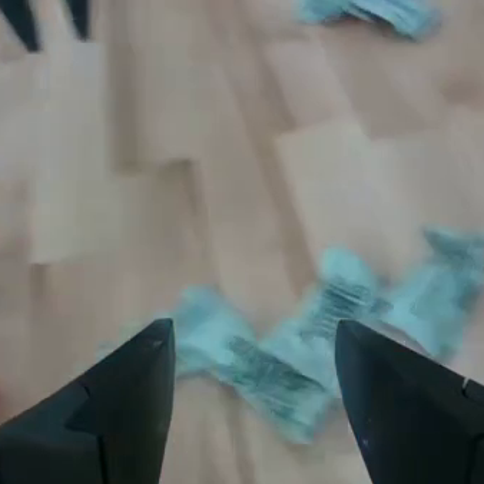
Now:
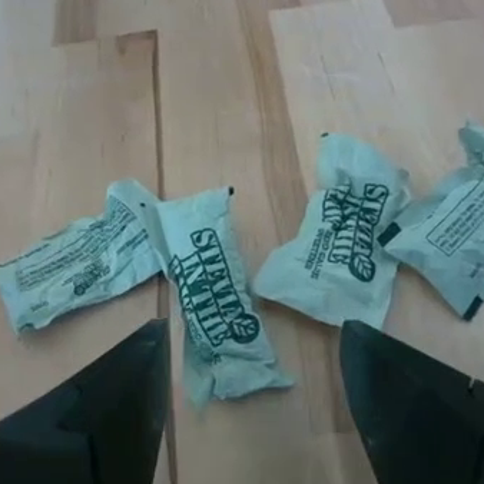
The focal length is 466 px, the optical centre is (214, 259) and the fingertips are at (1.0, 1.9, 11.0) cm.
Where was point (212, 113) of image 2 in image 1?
[242, 224]
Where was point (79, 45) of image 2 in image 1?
[133, 174]
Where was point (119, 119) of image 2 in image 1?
[172, 235]
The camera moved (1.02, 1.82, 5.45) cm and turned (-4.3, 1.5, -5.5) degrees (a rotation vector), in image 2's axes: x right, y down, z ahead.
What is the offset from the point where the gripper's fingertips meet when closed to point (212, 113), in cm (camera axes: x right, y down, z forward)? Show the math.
In image 1: (242, 224)
Lens distortion: small
With the camera's turn undone = (242, 224) rotated by (4.3, -1.5, 5.5) degrees = (235, 191)
Parallax in y = 191 - 113 = 78 px
Pixels from centre = 191 - 259 = -68 px
Depth = (focal length * move down - pixels from centre * move ahead) / parallax = (466 * 1.82 - (-68) * 5.45) / 78 = (848.12 - (-370.6)) / 78 = 1218.72 / 78 = 15.6 cm
Right of the camera = (x - centre x) * depth / focal length = (212 - 214) * 15.6 / 466 = -0.1 cm
Down from the camera = (y - centre y) * depth / focal length = (113 - 259) * 15.6 / 466 = -4.9 cm
From the fingertips = (right, down, depth) - fingertips = (-0.1, -4.9, 15.6) - (1.0, 1.9, 11.0) = (-1.1, -6.8, 4.6) cm
Would the fingertips close on that exact spot? no
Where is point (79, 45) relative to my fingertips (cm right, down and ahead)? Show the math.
In image 1: (133, 174)
Lens distortion: small
With the camera's turn undone = (133, 174) rotated by (4.3, -1.5, 5.5) degrees = (129, 129)
Parallax in y = 129 - 45 = 84 px
Pixels from centre = 129 - 259 = -130 px
Depth = (focal length * move down - pixels from centre * move ahead) / parallax = (466 * 1.82 - (-130) * 5.45) / 84 = (848.12 - (-708.5)) / 84 = 1556.62 / 84 = 18.5 cm
Right of the camera = (x - centre x) * depth / focal length = (79 - 214) * 18.5 / 466 = -5.4 cm
Down from the camera = (y - centre y) * depth / focal length = (45 - 259) * 18.5 / 466 = -8.5 cm
From the fingertips = (right, down, depth) - fingertips = (-5.4, -8.5, 18.5) - (1.0, 1.9, 11.0) = (-6.4, -10.4, 7.5) cm
Would the fingertips close on that exact spot? no
